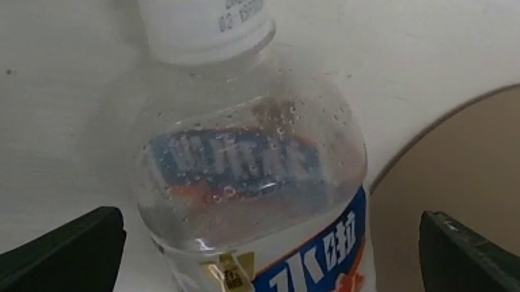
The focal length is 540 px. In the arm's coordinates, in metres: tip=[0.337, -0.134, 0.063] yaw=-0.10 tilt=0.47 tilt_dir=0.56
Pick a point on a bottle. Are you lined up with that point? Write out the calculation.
Bottle: at (250, 156)
Spot straight below the gripper: (267, 221)
Gap right in the picture ≈ -0.003 m
Gap up in the picture ≈ 0.020 m
Picture right, in the arm's axes = (cos(yaw), sin(yaw)) = (cos(-0.10), sin(-0.10)) = (0.995, -0.100)
Picture up, in the arm's axes = (-sin(yaw), cos(yaw)) = (0.100, 0.995)
Move = gap right · picture right + gap up · picture up = -0.003 · (0.995, -0.100) + 0.020 · (0.100, 0.995) = (-0.001, 0.020) m
Target = tip + move = (0.337, -0.134) + (-0.001, 0.020) = (0.336, -0.114) m
Length of the move = √((-0.001)² + 0.020²) = 0.02002 m
Lined up (within 0.02 m)? 0.02002 ≥ 0.02, so no
